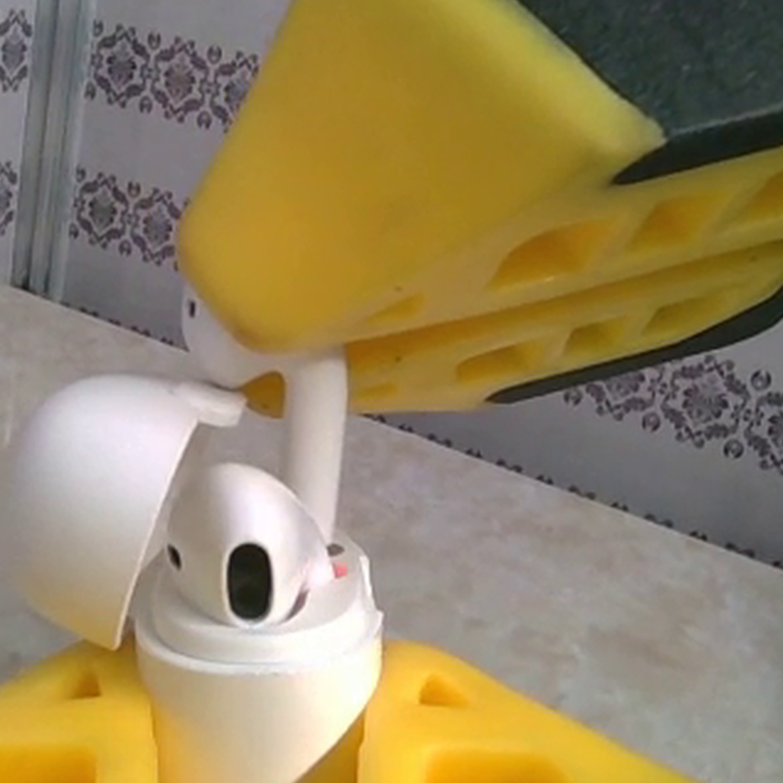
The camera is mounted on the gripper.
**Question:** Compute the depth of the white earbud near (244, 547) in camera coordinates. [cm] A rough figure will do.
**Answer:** 8 centimetres

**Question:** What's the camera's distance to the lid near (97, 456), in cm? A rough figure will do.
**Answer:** 8 centimetres

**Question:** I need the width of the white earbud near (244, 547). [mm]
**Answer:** 12 millimetres

